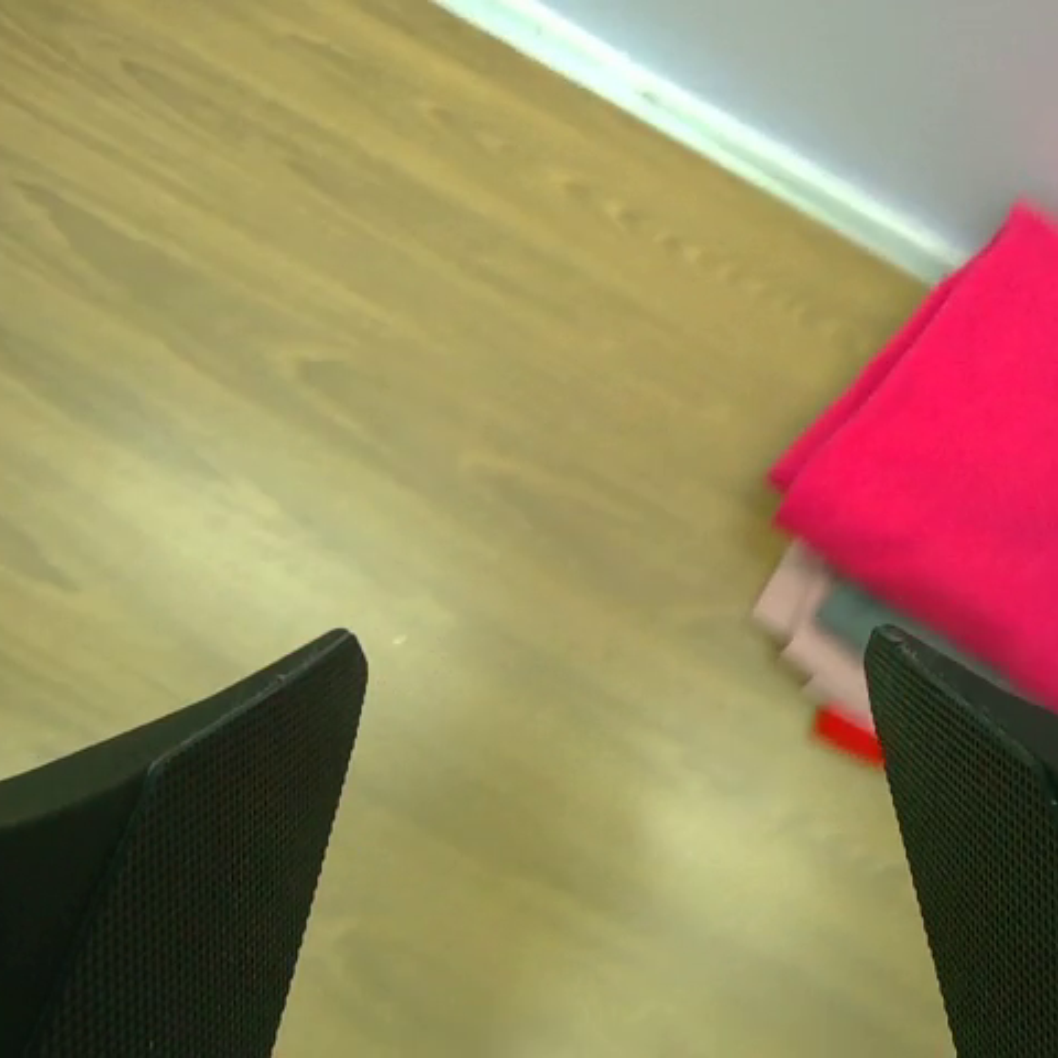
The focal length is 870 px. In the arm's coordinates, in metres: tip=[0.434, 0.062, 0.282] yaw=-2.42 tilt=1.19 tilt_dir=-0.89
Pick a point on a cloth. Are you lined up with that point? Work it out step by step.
Cloth: pixel (1052, 472)
Going straight down, the gripper lands at: (583, 755)
Gap right in the picture ≈ 0.200 m
Gap up in the picture ≈ 0.111 m
Picture right, in the arm's axes = (cos(yaw), sin(yaw)) = (cos(-2.42), sin(-2.42)) = (-0.751, -0.661)
Picture up, in the arm's axes = (-sin(yaw), cos(yaw)) = (0.661, -0.751)
Move = gap right * picture right + gap up * picture up = 0.200 * (-0.751, -0.661) + 0.111 * (0.661, -0.751) = (-0.077, -0.216) m
Goal = tip + move = (0.434, 0.062) + (-0.077, -0.216) = (0.357, -0.154) m
Distance to move = sqrt((-0.077)^2 + (-0.216)^2) = 0.229 m
Lined up (within 0.02 m)? 0.229 >= 0.02, so no
